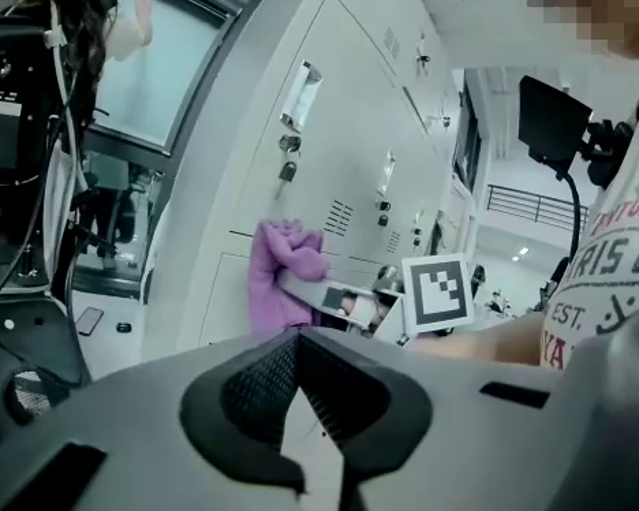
**Question:** Range to point (x=478, y=232)?
a) 547.3 cm
b) 877.0 cm
c) 341.5 cm
d) 1405.4 cm
**Answer:** a)

**Question:** Tell me the distance between the cloth at (x=268, y=302) and point (x=470, y=170).
a) 2594.8 cm
b) 270.7 cm
c) 575.1 cm
d) 1221.6 cm
**Answer:** c)

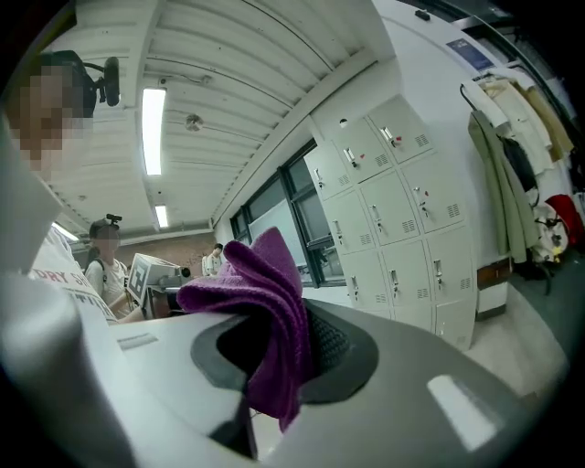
**Question:** Range to point (x=232, y=233)?
a) 719.3 cm
b) 1987.8 cm
c) 432.7 cm
d) 1195.8 cm
**Answer:** c)

**Question:** Tell me the distance between the cloth at (x=287, y=322) and point (x=341, y=239).
a) 48.4 cm
b) 103.7 cm
**Answer:** b)

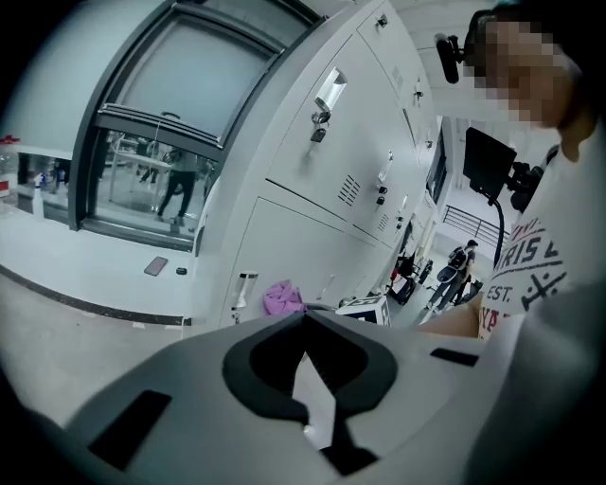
**Question:** Range to point (x=382, y=309)?
a) 18.2 cm
b) 8.9 cm
c) 12.7 cm
d) 26.1 cm
**Answer:** a)

**Question:** Tell me the distance between the cloth at (x=281, y=297) and the lockers at (x=311, y=180).
a) 5.9 cm
b) 23.0 cm
c) 9.3 cm
d) 14.6 cm
**Answer:** b)

